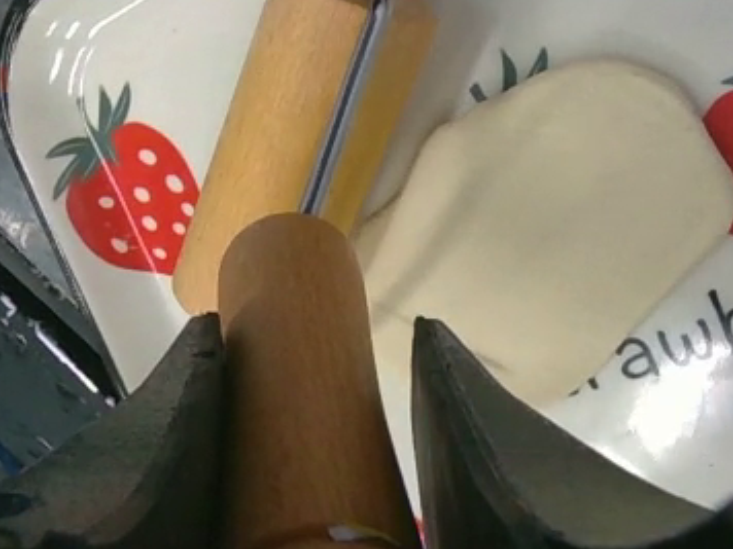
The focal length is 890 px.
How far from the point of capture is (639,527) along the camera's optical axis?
0.222 ft

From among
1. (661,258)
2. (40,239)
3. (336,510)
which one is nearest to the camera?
(336,510)

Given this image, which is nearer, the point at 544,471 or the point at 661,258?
the point at 544,471

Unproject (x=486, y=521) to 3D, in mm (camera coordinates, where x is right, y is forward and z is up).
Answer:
(11, 83, -23)

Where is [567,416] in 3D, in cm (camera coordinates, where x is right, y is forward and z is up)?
(5.3, 24.0, -3.8)

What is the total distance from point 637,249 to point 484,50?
6.1 centimetres

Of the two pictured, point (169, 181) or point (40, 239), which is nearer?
point (169, 181)

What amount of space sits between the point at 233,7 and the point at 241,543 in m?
0.177

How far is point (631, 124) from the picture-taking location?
0.676ft

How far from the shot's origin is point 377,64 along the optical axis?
19.8 centimetres

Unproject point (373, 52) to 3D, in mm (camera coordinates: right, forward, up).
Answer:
(2, 192, 49)

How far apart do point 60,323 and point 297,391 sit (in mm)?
217

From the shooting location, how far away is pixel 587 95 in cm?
20.8

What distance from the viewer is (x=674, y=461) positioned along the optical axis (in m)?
0.232

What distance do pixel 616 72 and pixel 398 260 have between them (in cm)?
7.5

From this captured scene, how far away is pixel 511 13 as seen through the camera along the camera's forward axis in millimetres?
215

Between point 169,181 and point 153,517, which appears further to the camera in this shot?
point 169,181

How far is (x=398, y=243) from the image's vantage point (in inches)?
9.50

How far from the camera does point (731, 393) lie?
22.0 cm

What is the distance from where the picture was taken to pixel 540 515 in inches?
2.85

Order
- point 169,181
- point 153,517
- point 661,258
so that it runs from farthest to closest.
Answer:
point 169,181 → point 661,258 → point 153,517

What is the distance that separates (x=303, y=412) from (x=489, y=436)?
3.3 cm

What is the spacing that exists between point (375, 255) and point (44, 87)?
0.390 feet
